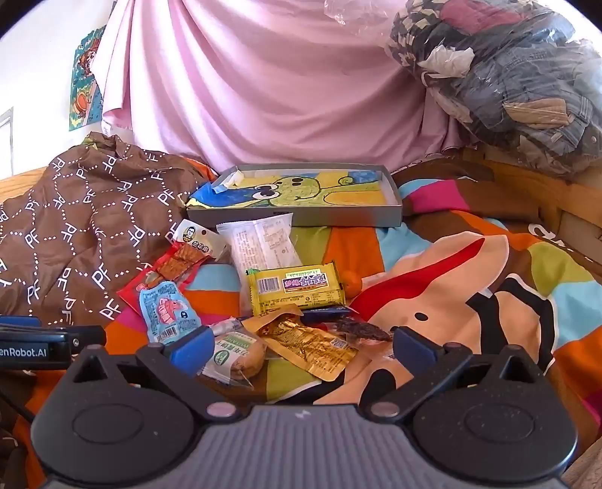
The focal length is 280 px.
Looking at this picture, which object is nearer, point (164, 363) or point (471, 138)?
point (164, 363)

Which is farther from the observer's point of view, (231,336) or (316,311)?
(316,311)

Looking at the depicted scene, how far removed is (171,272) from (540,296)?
437 mm

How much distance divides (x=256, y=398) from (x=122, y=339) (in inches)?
6.71

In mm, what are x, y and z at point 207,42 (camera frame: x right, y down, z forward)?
(-251, -568, 527)

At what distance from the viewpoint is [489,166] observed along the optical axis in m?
0.538

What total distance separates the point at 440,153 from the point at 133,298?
2.289 feet

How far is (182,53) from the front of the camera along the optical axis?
0.527m

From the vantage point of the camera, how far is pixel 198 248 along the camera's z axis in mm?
389

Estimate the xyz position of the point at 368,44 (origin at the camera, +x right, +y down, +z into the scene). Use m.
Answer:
(0.159, -0.538, 0.527)

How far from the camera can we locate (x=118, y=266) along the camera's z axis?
13.50 inches

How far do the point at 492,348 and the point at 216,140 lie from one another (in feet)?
2.202

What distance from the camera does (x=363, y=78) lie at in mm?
575

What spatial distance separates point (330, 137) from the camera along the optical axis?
607mm

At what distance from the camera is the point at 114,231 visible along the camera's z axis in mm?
360

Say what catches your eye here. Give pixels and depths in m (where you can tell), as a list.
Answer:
- wooden bed rail (542, 192)
- yellow bar (297, 288): 0.316 m
- gold pouch (312, 346): 0.244 m
- blue packet (168, 310): 0.294 m
- brown quilt (79, 226): 0.363 m
- pink curtain (263, 83): 0.572 m

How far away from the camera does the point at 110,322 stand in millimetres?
263
